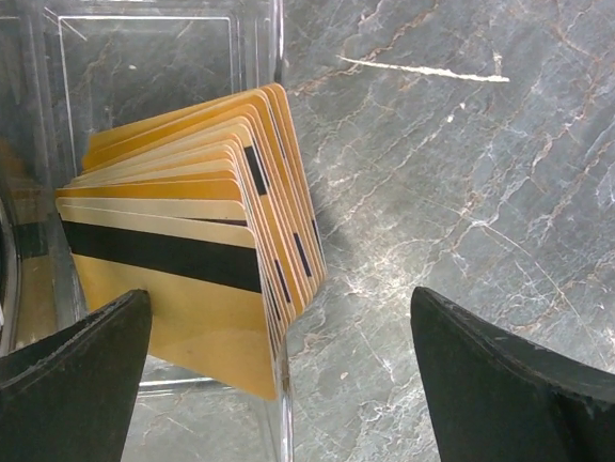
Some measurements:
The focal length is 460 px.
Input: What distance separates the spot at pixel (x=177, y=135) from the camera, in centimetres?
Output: approx. 13.8 cm
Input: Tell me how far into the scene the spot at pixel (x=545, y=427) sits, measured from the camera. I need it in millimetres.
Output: approx. 74 mm
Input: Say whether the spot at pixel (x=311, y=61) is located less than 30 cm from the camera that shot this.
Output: yes
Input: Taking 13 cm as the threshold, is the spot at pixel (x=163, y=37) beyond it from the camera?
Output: yes
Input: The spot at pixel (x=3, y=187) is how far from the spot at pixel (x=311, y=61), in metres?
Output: approx. 0.123 m
